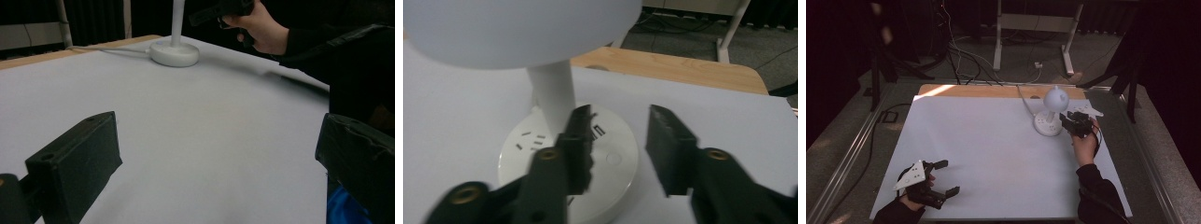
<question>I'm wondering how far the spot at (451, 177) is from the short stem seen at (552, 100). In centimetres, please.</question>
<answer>14.7</answer>
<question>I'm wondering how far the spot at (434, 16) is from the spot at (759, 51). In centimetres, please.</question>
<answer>219.3</answer>
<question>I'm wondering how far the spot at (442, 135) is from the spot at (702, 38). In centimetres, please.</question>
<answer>206.5</answer>
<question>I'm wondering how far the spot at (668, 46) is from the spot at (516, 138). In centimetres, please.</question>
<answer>179.6</answer>
